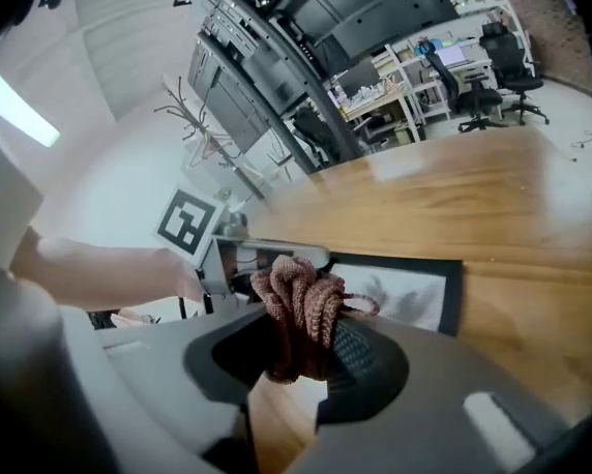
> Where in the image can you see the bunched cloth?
(298, 312)
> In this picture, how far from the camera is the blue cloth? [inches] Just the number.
Not visible.
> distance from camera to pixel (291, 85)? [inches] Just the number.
16.1
